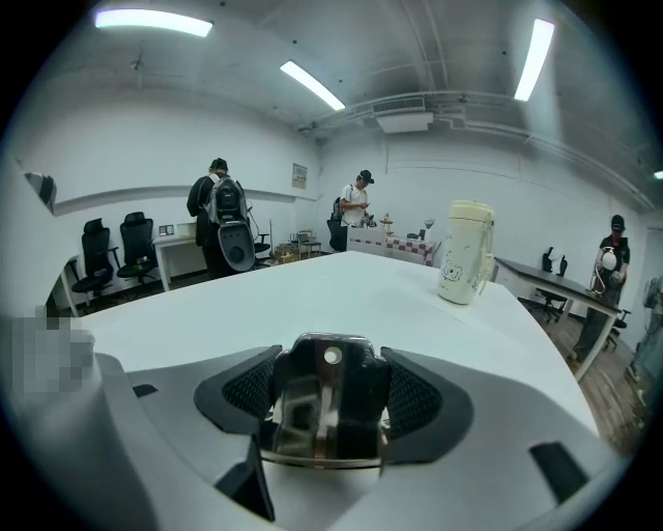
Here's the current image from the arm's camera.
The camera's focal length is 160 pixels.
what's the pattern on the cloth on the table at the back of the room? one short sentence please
it has a red and white checked pattern.

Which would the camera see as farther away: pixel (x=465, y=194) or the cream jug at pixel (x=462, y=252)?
pixel (x=465, y=194)

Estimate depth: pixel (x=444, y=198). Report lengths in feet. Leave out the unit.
7.7

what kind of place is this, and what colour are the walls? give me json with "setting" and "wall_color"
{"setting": "indoor room with desks and office chairs", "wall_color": "white"}

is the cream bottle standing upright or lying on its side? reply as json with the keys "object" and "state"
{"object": "cream bottle", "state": "upright"}

